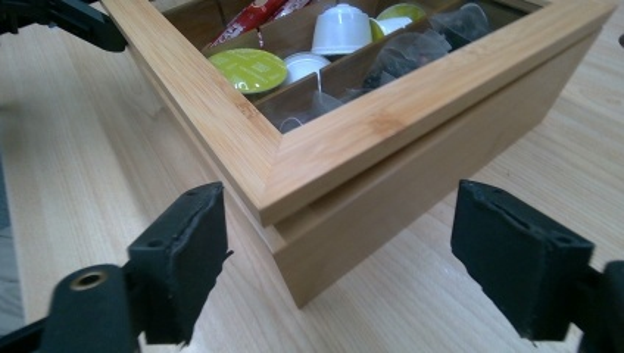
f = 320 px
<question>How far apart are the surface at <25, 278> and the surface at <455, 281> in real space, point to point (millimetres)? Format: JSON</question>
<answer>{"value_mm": 264}</answer>
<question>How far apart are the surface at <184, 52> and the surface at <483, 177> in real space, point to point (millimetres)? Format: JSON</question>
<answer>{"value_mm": 200}</answer>
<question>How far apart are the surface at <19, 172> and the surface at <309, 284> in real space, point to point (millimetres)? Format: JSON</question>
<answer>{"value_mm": 267}</answer>
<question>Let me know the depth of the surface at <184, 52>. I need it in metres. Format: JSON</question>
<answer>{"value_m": 0.157}</answer>
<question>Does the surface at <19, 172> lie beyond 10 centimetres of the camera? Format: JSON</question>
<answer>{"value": true}</answer>
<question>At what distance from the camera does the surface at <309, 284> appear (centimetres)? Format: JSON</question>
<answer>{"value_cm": 16.1}</answer>
